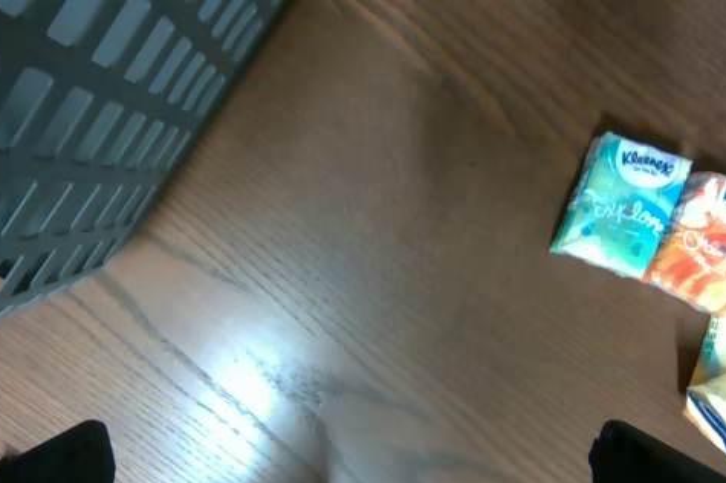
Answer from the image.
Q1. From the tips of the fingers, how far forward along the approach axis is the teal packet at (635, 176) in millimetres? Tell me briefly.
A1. 208mm.

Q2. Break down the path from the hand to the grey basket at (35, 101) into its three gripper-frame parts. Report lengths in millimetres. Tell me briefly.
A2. I'd say 95mm to the left, 54mm up and 89mm forward.

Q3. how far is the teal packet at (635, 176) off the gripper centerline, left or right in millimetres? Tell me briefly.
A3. 165mm to the right, more or less.

